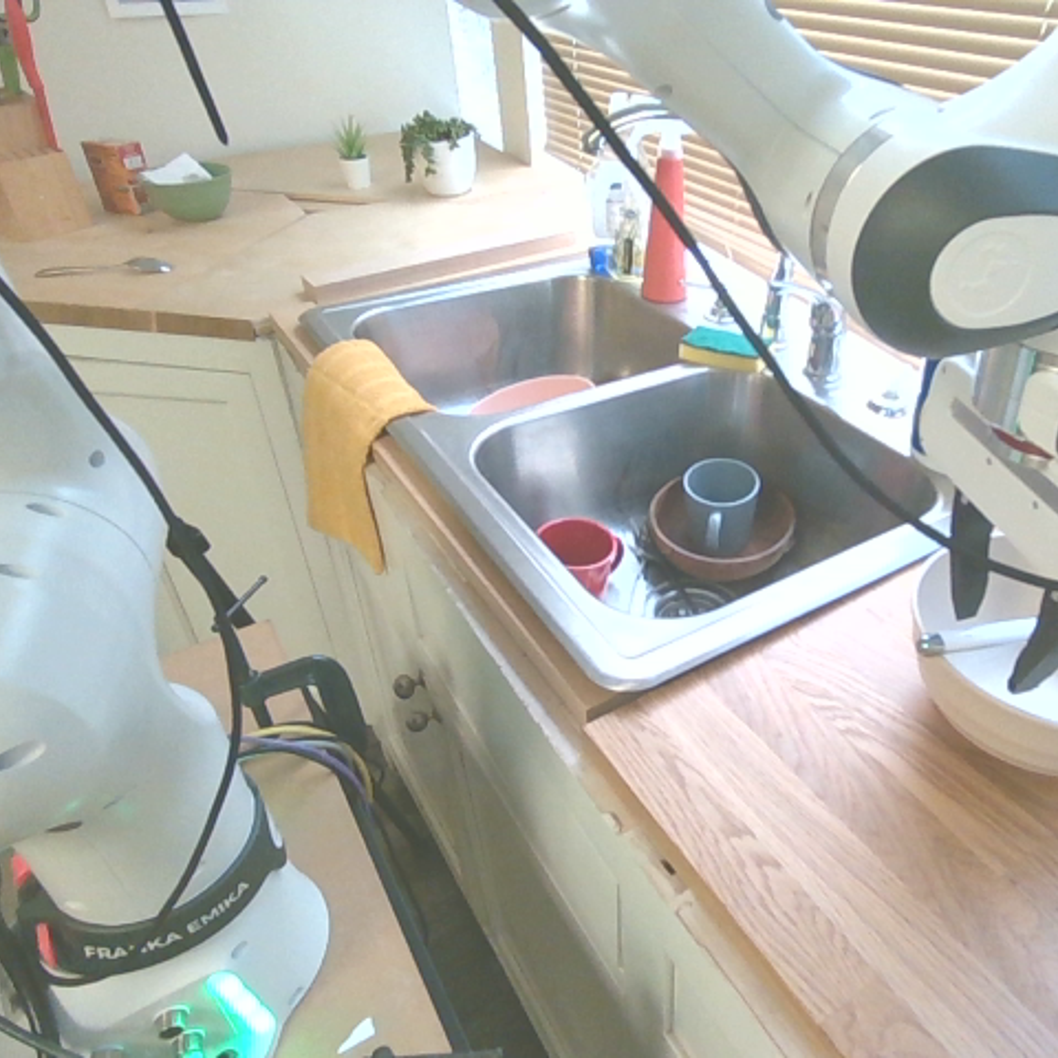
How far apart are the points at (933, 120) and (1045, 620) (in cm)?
27.1
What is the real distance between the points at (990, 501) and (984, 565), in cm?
7.8
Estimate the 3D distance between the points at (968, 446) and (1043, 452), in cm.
7.6
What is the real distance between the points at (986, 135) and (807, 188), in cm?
8.2
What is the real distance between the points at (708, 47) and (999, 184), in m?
0.15
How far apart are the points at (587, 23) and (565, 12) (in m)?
0.03
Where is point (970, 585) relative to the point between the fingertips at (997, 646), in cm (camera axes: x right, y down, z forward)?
-1.0, -3.8, 1.8
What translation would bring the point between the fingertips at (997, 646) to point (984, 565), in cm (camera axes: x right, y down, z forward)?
-0.5, -5.1, 1.0
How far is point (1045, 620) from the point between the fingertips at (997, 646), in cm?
7.8
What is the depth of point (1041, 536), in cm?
45.0
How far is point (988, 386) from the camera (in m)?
0.43
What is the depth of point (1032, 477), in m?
0.45
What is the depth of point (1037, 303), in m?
0.34
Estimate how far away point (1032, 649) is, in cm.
48.9
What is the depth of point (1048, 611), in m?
0.47
